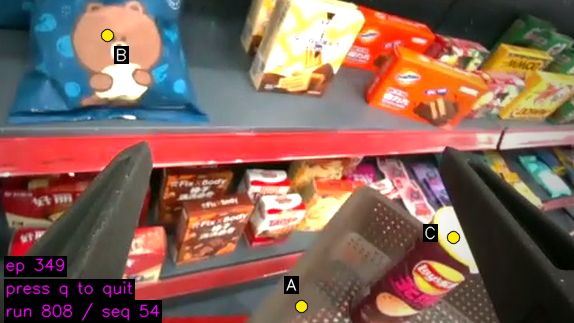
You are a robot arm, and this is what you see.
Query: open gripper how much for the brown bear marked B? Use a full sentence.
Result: The width of the brown bear marked B is 75 millimeters.
